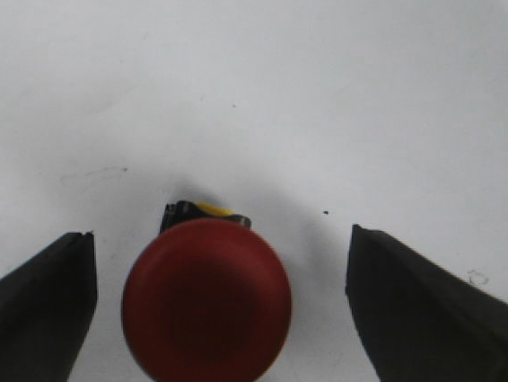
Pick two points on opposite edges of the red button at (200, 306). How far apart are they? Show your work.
Physical size ≈ 3.8 cm
Edges: (123, 306), (291, 306)
Apparent size = 291 − 123 = 168 px
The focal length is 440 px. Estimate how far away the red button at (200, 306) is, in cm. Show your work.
Distance from the camera = focal length × physical size / apparent size = 440 × 3.8 / 168 = 10.0 cm
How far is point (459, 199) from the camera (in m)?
0.190
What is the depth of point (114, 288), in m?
0.170
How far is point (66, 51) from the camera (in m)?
0.175
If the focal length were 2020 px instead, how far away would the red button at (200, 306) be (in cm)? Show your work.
Distance from the camera = focal length × physical size / apparent size = 2020 × 3.8 / 168 = 45.7 cm
